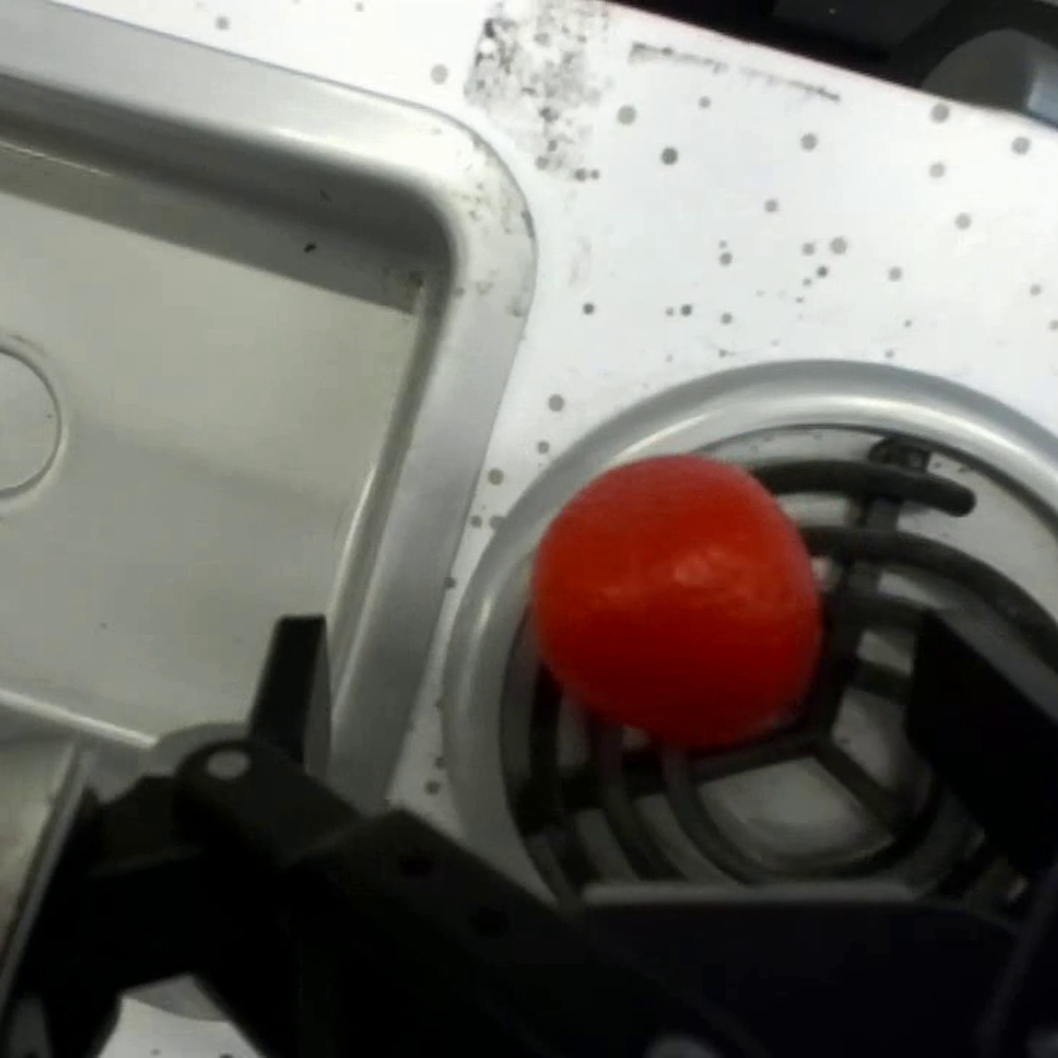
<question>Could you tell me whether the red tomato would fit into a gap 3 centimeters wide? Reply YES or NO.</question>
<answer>NO.</answer>
